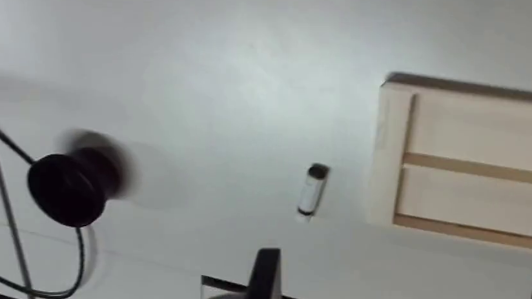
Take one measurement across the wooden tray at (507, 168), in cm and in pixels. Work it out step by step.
Physical size ~ 19.2 cm
Edge pixels: (501, 243), (523, 92)
Apparent size = sqrt((523 - 501)**2 + (243 - 92)**2) = 153 px
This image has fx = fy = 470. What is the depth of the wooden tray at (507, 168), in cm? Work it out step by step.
Distance = focal length * physical size / apparent size = 470 * 19.2 / 153 = 59.0 cm
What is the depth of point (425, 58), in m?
0.52
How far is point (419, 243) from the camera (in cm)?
64.4
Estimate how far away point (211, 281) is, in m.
0.76
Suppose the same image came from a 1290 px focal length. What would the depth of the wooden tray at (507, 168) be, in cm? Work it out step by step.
Distance = focal length * physical size / apparent size = 1290 * 19.2 / 153 = 161.9 cm
